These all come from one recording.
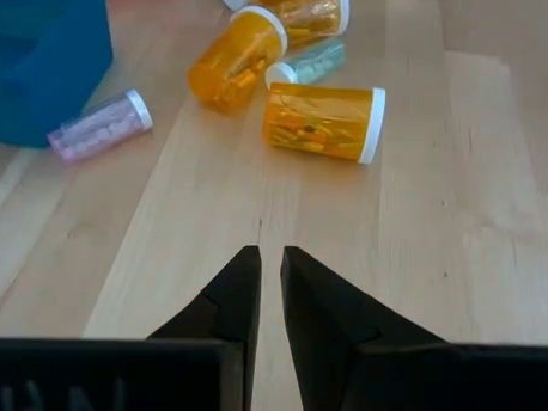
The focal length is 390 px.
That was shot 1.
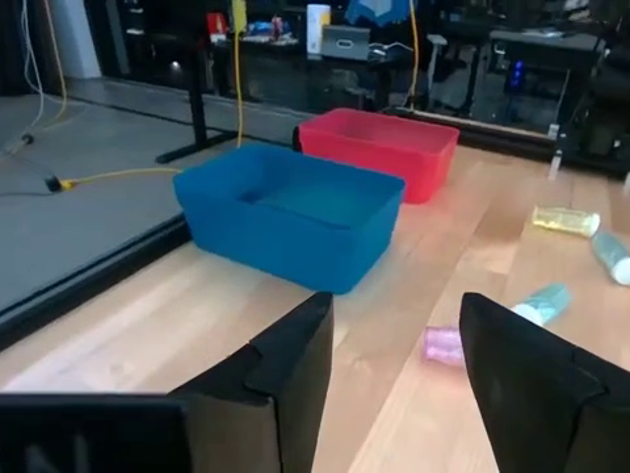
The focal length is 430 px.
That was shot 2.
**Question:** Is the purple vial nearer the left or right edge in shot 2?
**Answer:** Right

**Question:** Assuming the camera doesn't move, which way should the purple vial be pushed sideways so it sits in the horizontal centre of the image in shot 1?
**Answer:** Right

